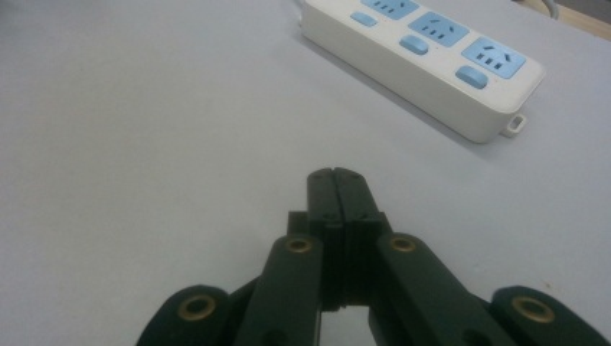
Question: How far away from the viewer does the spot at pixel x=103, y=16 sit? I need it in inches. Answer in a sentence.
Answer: The z-distance from the camera to the spot at pixel x=103, y=16 is 9.6 inches.

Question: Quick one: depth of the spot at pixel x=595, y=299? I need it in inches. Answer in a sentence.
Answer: Relative to the camera, the spot at pixel x=595, y=299 sits at a depth of 5.9 inches.

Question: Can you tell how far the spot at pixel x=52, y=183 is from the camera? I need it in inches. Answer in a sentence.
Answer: From the look of it, the spot at pixel x=52, y=183 is 6.2 inches from the camera.

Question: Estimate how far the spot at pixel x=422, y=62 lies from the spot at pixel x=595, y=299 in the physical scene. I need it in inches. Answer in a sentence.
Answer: The Euclidean distance from the spot at pixel x=595, y=299 to the spot at pixel x=422, y=62 measures 6.0 inches.

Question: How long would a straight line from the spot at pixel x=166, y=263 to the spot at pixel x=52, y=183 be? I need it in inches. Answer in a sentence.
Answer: Measured point to point, the spot at pixel x=166, y=263 and the spot at pixel x=52, y=183 are 3.0 inches apart.

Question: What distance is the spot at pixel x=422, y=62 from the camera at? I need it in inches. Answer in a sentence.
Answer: The spot at pixel x=422, y=62 is at a depth of 7.6 inches.

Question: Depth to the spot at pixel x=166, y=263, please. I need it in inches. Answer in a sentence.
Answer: From the look of it, the spot at pixel x=166, y=263 is 5.6 inches from the camera.

